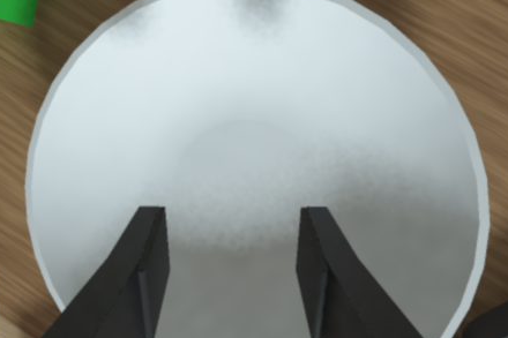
Q1. For the spot at (359, 30), what's the left/right correction for the gripper (millimetres)? No need to be exact.
A1. right: 43

Q2. Estimate how far from the lens the bowl at (236, 173) is. I need it in millimetres. No need to be exact. Digits only.
A2. 176

Q3. how much sideways and how much vertical for the gripper to target the spot at (35, 100)
I need it in millimetres. No need to be exact.
A3. left: 103, up: 16

Q4. Say the depth of the spot at (35, 100). I need it in millimetres. No need to be exact. Digits only.
A4. 195

Q5. Please report the distance between the lens and the spot at (359, 30). I need it in millimetres. No need to be exact. Digits only.
A5. 127

